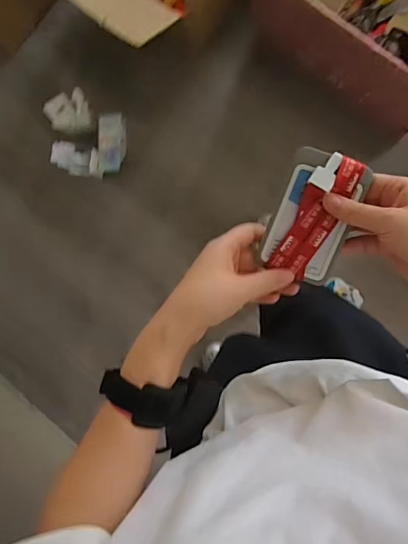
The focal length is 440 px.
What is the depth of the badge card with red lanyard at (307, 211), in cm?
38.8
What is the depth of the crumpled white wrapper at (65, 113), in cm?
128.7
